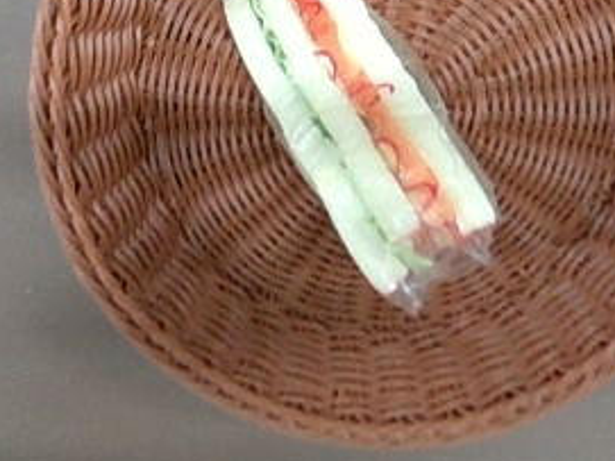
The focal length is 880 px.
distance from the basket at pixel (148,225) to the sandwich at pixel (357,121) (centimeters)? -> Approximately 13.1 cm.
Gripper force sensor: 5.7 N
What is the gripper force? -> The gripper force is 5.7 N.
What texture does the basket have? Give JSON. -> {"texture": "woven"}
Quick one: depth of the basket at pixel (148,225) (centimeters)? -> Approximately 39.4 cm.
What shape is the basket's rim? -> The basket's rim is curved, as if round.
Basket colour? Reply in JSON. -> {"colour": "brown"}
